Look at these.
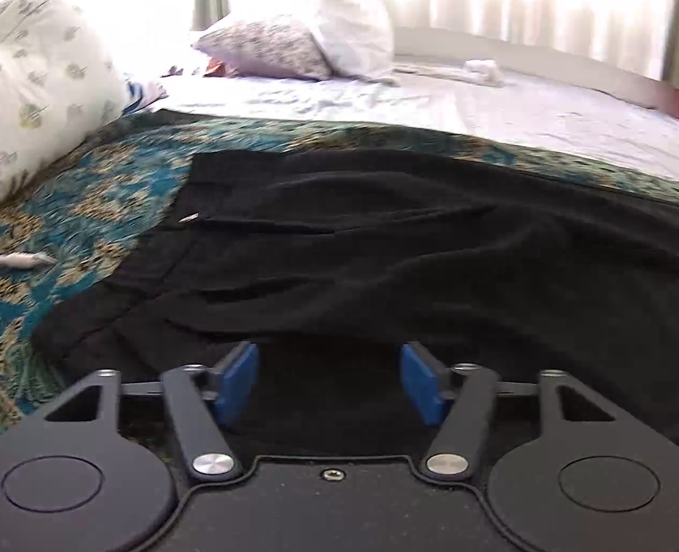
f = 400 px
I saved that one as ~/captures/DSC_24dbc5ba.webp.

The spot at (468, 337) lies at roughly 23.3cm from the camera.
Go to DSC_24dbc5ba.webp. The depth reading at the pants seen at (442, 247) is 30.0cm.
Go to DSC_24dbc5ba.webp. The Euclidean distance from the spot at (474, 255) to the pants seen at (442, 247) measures 2.8cm.
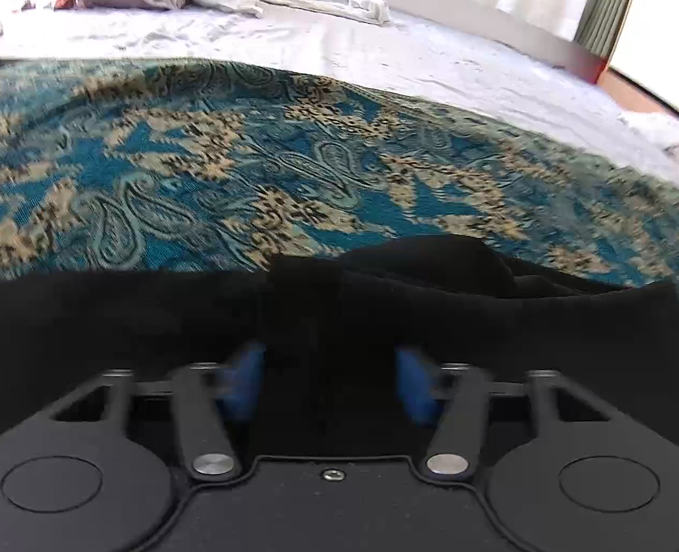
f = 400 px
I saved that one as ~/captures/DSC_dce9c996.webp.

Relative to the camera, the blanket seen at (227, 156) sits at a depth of 28.1cm.
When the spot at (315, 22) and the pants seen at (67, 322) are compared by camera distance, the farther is the spot at (315, 22).
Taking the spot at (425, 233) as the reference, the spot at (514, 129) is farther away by 23.0cm.
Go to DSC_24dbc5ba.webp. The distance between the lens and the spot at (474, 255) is 28.3cm.
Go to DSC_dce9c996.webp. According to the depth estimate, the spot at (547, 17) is 127.4cm from the camera.
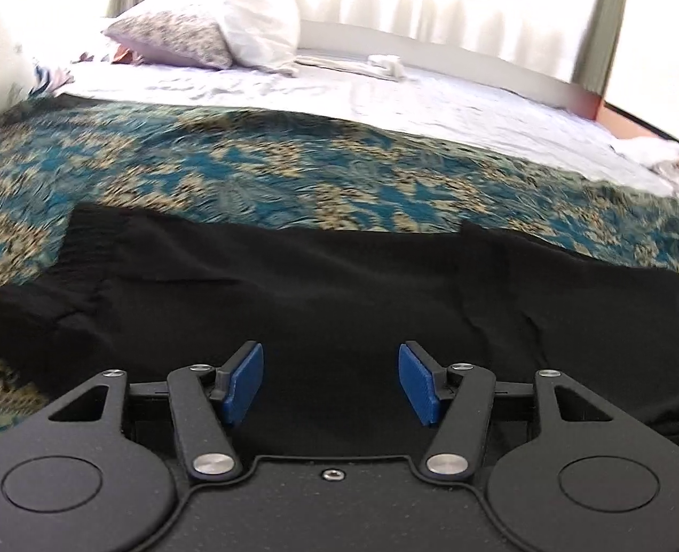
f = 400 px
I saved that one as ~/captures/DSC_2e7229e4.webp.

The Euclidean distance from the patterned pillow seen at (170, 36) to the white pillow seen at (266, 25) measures 28.7cm.
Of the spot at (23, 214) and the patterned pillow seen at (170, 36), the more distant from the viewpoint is the patterned pillow seen at (170, 36).
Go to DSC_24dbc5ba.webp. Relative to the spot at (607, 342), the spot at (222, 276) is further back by 6.0cm.
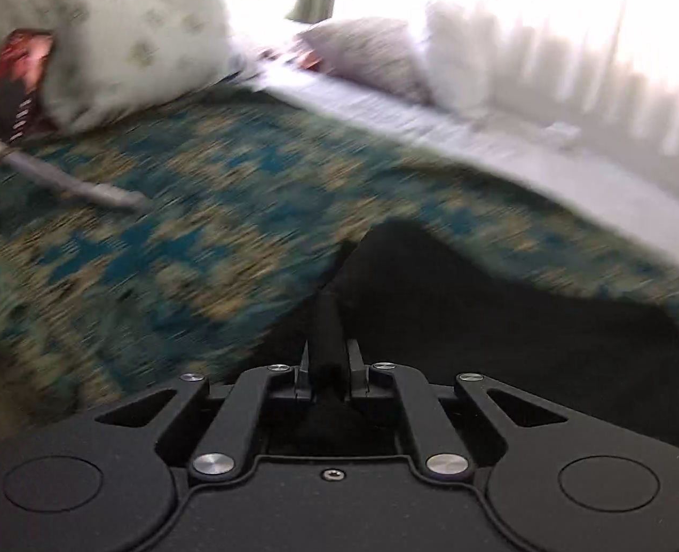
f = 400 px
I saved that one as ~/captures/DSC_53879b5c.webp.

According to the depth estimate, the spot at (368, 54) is 103.3cm from the camera.
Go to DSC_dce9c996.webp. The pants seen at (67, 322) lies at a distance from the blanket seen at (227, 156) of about 18.5cm.
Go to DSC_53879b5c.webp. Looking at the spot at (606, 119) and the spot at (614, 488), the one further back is the spot at (606, 119).
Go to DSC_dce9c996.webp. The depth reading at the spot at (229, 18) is 68.5cm.
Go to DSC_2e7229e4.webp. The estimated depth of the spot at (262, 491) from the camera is 5.6cm.
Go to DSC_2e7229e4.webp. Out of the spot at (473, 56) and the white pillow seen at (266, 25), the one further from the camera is the spot at (473, 56).
